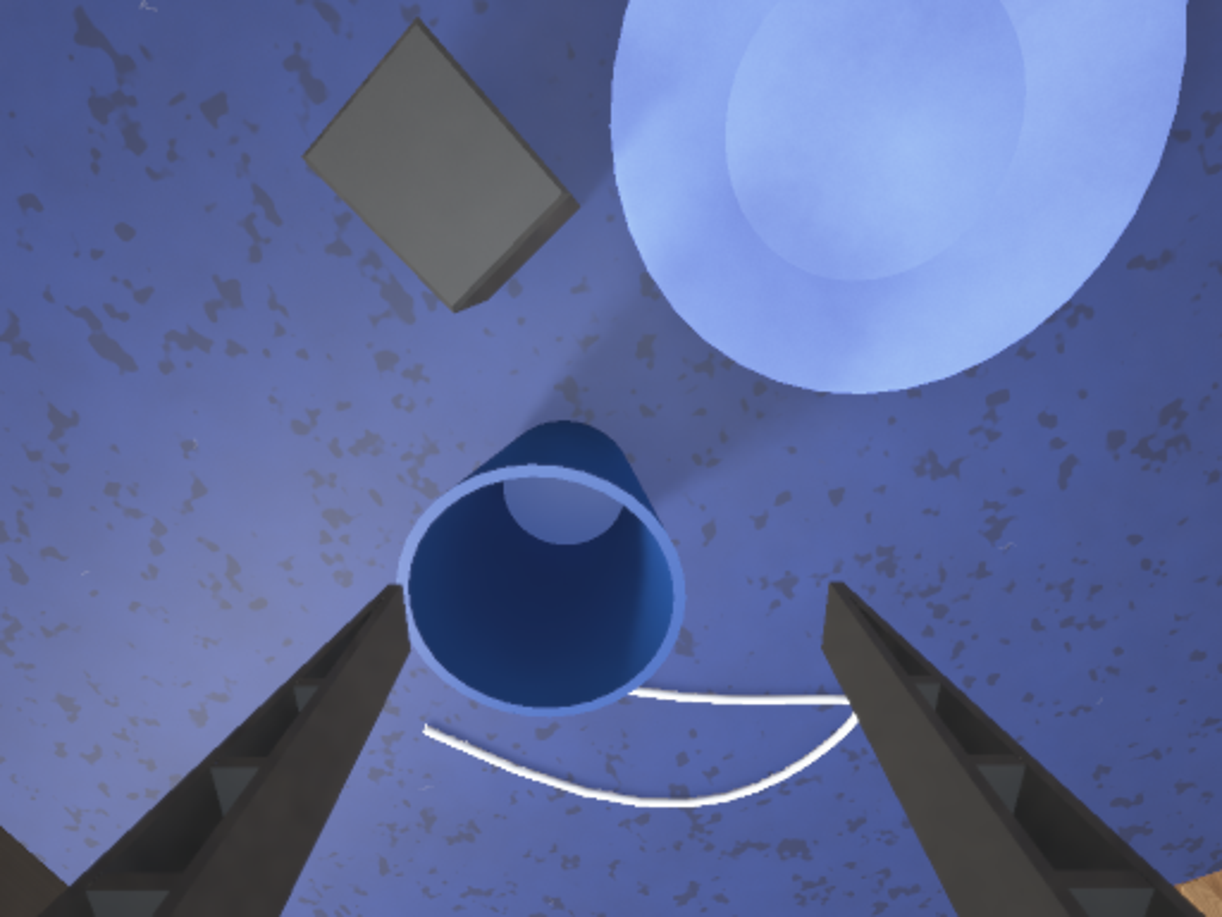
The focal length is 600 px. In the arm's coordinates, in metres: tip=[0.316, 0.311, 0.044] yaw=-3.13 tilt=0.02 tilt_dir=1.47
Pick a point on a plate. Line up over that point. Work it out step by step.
Plate: at (884, 170)
Spot straight below the gripper: (615, 464)
Offset right in the picture ≈ 0.086 m
Offset up in the picture ≈ 0.090 m
Picture right, in the arm's axes = (cos(yaw), sin(yaw)) = (cos(-3.13), sin(-3.13)) = (-1.000, -0.012)
Picture up, in the arm's axes = (-sin(yaw), cos(yaw)) = (0.012, -1.000)
Move = offset right · picture right + offset up · picture up = 0.086 · (-1.000, -0.012) + 0.090 · (0.012, -1.000) = (-0.085, -0.091) m
New position = tip + move = (0.316, 0.311) + (-0.085, -0.091) = (0.231, 0.220) m
Length of the move = √((-0.085)² + (-0.091)²) = 0.125 m
Lined up before the move (within 0.02 m)? 0.125 ≥ 0.02, so no
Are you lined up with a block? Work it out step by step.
Block: at (440, 173)
Spot straight below the gripper: (615, 464)
Offset right in the picture ≈ -0.043 m
Offset up in the picture ≈ 0.086 m
Picture right, in the arm's axes = (cos(yaw), sin(yaw)) = (cos(-3.13), sin(-3.13)) = (-1.000, -0.012)
Picture up, in the arm's axes = (-sin(yaw), cos(yaw)) = (0.012, -1.000)
Move = offset right · picture right + offset up · picture up = -0.043 · (-1.000, -0.012) + 0.086 · (0.012, -1.000) = (0.044, -0.085) m
New position = tip + move = (0.316, 0.311) + (0.044, -0.085) = (0.360, 0.226) m
Length of the move = √(0.044² + (-0.085)²) = 0.096 m
Lined up (within 0.02 m)? 0.096 ≥ 0.02, so no
